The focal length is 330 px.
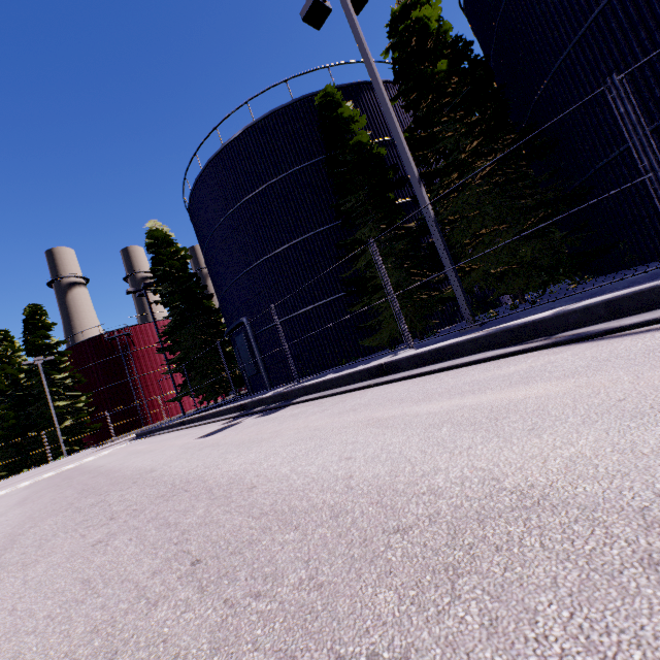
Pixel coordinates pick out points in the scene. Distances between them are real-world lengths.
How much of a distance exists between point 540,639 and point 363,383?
461 centimetres

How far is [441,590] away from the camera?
82 centimetres

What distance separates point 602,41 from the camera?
26.0ft

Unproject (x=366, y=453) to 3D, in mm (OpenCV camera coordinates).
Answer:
(228, 766, 2051)

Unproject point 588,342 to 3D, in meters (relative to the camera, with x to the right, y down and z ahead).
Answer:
(2.23, 0.11, 2.85)

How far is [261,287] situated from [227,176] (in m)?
5.89

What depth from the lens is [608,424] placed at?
4.39ft

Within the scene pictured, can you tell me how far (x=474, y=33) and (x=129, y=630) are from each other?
1969cm

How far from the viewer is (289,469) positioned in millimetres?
2287

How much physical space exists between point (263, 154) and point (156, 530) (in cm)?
1675

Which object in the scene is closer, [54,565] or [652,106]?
[54,565]

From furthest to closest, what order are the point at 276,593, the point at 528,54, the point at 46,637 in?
the point at 528,54 → the point at 46,637 → the point at 276,593

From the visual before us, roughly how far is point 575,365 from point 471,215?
32.4 feet

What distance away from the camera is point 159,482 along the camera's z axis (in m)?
3.52

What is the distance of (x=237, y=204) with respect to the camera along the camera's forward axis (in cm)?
1647

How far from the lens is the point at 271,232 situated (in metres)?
15.7

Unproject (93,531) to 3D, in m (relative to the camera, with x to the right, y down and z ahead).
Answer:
(-1.80, 1.53, 2.51)

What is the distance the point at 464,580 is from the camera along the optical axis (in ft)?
2.71

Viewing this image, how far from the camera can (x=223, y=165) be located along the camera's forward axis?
16688 millimetres

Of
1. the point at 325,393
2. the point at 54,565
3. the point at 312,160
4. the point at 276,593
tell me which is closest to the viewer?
the point at 276,593

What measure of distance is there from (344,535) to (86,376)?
47.9 metres

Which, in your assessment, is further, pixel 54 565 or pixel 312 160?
pixel 312 160

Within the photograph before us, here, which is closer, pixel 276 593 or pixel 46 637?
pixel 276 593
